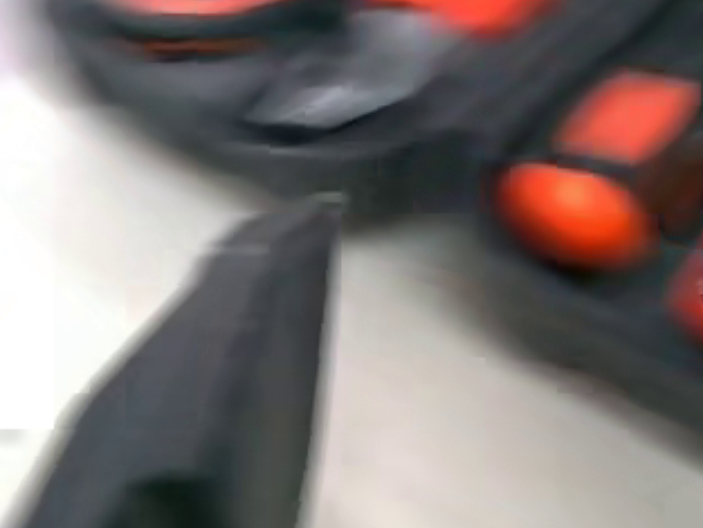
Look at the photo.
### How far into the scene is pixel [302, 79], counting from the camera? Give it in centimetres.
21.1

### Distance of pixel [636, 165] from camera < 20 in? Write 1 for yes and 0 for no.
1

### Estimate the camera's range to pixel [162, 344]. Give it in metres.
0.077

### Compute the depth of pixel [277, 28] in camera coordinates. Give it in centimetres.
22.6

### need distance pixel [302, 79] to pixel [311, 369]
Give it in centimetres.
13.2

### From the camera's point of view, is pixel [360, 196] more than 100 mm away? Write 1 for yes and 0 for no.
1

